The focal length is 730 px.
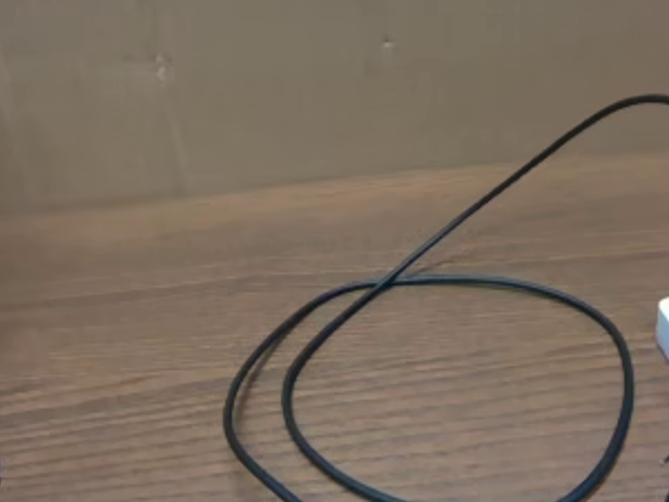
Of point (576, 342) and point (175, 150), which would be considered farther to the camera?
point (175, 150)

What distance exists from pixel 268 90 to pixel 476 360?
1.021 feet

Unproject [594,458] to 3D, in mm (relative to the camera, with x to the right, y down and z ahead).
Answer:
(114, 91, 326)

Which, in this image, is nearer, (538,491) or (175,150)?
(538,491)

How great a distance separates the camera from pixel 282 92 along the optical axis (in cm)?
60.0

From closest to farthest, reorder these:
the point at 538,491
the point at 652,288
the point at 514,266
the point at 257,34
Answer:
the point at 538,491 → the point at 652,288 → the point at 514,266 → the point at 257,34

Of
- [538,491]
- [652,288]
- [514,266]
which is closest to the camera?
[538,491]

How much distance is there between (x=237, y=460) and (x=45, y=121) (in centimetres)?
39.9

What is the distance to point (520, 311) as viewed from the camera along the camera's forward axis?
1.397 ft

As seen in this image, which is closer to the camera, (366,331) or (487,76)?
(366,331)

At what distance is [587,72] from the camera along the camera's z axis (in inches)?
22.78

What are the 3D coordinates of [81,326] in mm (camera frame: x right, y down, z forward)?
(-167, 49, 479)

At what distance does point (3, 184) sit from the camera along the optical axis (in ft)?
2.151

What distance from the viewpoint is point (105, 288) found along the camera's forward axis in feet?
1.700

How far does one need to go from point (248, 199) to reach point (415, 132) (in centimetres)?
15.3

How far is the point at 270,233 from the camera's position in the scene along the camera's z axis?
1.832 feet

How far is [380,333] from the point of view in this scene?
428mm

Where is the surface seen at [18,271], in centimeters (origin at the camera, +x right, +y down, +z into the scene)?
(-24.6, 1.5, 56.3)

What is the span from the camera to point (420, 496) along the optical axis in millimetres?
323

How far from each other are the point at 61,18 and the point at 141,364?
0.316 metres

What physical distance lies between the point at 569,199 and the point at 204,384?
0.297 meters

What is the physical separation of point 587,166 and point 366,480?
13.83 inches

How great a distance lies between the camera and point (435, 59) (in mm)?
580
